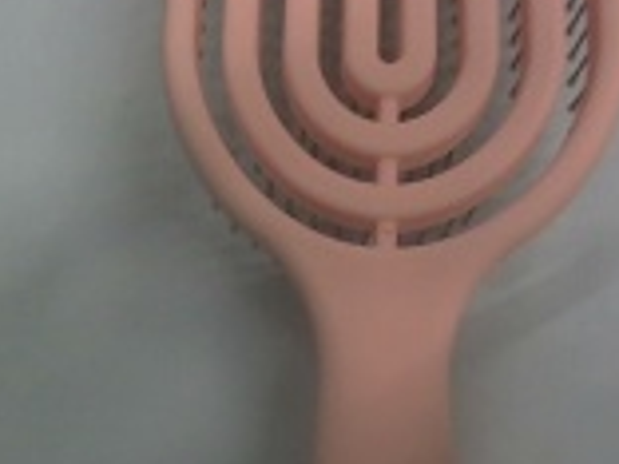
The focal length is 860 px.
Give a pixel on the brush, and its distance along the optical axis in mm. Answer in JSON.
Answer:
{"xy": [390, 113], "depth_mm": 139}

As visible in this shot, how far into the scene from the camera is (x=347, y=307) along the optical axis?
0.13m

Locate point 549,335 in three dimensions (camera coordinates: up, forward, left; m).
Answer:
(-0.019, 0.157, -0.042)

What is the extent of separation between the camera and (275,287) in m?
0.16

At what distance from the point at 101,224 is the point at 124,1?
5.0 cm

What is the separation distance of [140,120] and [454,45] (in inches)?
2.53

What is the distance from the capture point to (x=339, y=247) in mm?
136

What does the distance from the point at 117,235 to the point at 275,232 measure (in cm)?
4.3

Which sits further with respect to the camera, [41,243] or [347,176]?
[41,243]

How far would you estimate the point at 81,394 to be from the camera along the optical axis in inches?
6.10

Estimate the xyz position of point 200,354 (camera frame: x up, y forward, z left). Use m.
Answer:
(-0.023, 0.157, 0.020)

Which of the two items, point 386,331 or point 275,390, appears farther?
point 275,390

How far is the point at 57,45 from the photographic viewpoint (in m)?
0.18

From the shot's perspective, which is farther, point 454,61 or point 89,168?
point 89,168

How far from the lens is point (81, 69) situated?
178 millimetres

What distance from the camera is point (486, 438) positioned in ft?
0.49

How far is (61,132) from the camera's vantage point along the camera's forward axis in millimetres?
173

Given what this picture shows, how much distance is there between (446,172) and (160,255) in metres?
0.06
